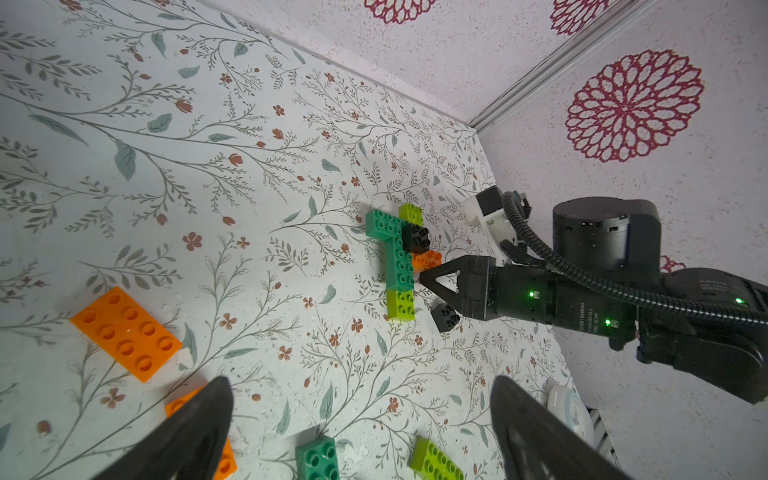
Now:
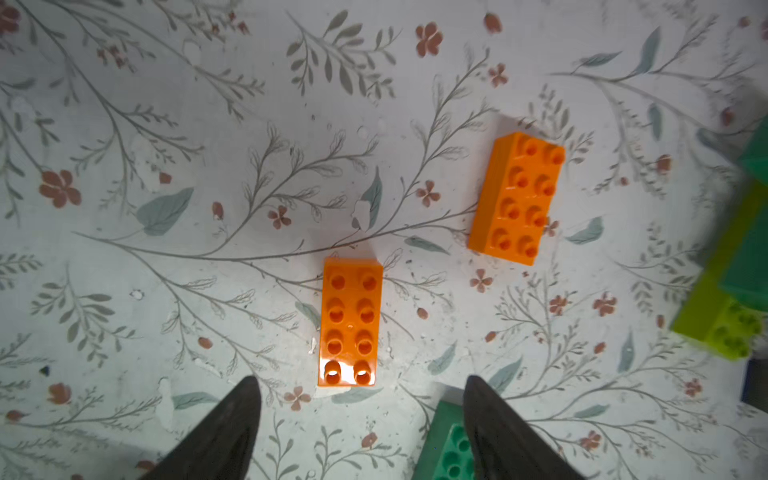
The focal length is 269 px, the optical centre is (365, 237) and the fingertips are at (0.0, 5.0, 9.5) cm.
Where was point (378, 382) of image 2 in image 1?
[244, 470]
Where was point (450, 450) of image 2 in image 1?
[311, 474]
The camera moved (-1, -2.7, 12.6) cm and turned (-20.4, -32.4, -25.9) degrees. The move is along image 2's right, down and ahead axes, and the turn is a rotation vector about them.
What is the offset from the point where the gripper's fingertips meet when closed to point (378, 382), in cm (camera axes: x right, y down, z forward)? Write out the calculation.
Match in image 1: (244, 470)
Lens distortion: small
Corrected for the turn = (244, 470) rotated by (20.4, 32.4, 25.9) degrees = (360, 298)
Disparity in y = 298 - 382 = -84 px
Pixels from centre = 298 - 237 = 61 px
Depth = (focal length × move down - pixels from centre × move ahead) / disparity = (269 × (-2.7) - 61 × 12.6) / (-84) = (-726.3 - 768.6) / (-84) = -1494.9 / (-84) = 17.8 cm
Right of the camera ≈ 0.9 cm
Down from the camera ≈ 8.9 cm
From the fingertips = (right, down, depth) - fingertips = (0.9, 8.9, 17.8) - (0.0, 5.0, 9.5) = (0.9, 3.9, 8.3) cm
Between the fingers? no
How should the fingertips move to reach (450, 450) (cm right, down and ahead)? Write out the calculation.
Match in image 1: (311, 474)
Lens distortion: small
Corrected for the turn = (311, 474) rotated by (20.4, 32.4, 25.9) degrees = (399, 332)
Disparity in y = 332 - 450 = -118 px
Pixels from centre = 332 - 237 = 95 px
Depth = (focal length × move down - pixels from centre × move ahead) / disparity = (269 × (-2.7) - 95 × 12.6) / (-118) = (-726.3 - 1197) / (-118) = -1923.3 / (-118) = 16.3 cm
Right of the camera ≈ 5.2 cm
Down from the camera ≈ 12.1 cm
From the fingertips = (right, down, depth) - fingertips = (5.2, 12.1, 16.3) - (0.0, 5.0, 9.5) = (5.2, 7.1, 6.8) cm
Between the fingers? no
